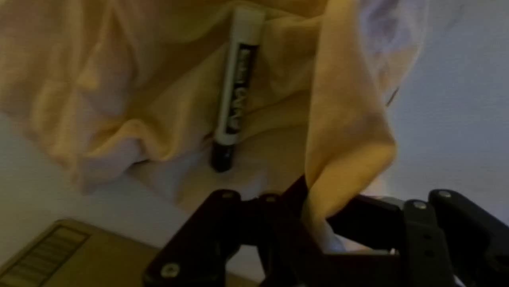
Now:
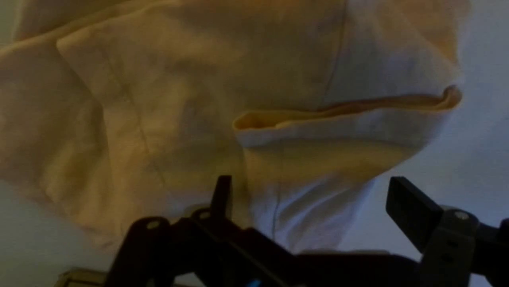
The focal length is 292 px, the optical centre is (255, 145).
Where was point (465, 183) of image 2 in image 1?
[413, 119]
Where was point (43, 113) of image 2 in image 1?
[34, 47]
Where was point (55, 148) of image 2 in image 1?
[42, 78]
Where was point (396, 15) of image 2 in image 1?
out of view
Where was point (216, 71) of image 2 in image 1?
out of view
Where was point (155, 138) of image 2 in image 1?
[102, 59]
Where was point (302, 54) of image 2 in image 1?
out of view
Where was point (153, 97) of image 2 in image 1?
[101, 22]
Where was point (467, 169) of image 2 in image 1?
[409, 101]
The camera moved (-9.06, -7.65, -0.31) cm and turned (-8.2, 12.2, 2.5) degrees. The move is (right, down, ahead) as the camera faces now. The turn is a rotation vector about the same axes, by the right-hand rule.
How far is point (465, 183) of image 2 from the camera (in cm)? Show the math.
Same point in image 1: (413, 119)
Lens distortion: small
Corrected for the turn = (413, 119) rotated by (8.2, -12.2, -2.5) degrees = (340, 75)
Shift in x = 340 - 465 = -125 px
Pixels from centre = 340 - 255 = 85 px
Depth = (focal length · move right - pixels from centre · move ahead) / shift = (292 · (-9.06) - 85 · (-0.31)) / (-125) = (-2645.52 - (-26.35)) / (-125) = -2619.17 / (-125) = 21.0 cm
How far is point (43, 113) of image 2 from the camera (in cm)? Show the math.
Same point in image 1: (34, 47)
Lens distortion: small
Corrected for the turn = (34, 47) rotated by (8.2, -12.2, -2.5) degrees = (-114, -18)
Shift in x = -114 - 43 = -157 px
Pixels from centre = -114 - 255 = -369 px
Depth = (focal length · move right - pixels from centre · move ahead) / shift = (292 · (-9.06) - (-369) · (-0.31)) / (-157) = (-2645.52 - 114.39) / (-157) = -2759.91 / (-157) = 17.6 cm
